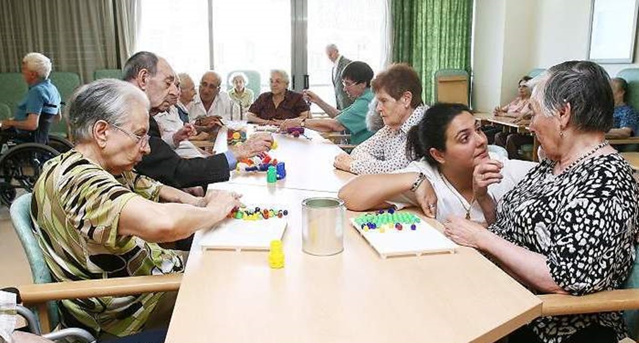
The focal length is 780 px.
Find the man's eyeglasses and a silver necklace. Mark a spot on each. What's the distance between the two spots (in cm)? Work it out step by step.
Man's eyeglasses: at (134, 137), depth ≈ 224.5 cm
Silver necklace: at (585, 155), depth ≈ 214.9 cm
Gap across the image ≈ 126.6 cm
Depth gap = 224.5 − 214.9 = 9.6 cm
Straight-line distance = √(gap across the image² + depth gap²) = √(126.6² + 9.6²) = 127.0 cm
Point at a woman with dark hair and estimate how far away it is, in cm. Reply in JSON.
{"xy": [441, 170], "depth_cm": 257.5}
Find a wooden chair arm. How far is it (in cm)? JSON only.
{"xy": [99, 287], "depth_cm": 205.8}
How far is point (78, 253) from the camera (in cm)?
213.4
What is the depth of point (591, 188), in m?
2.03
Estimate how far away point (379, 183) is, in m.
2.48
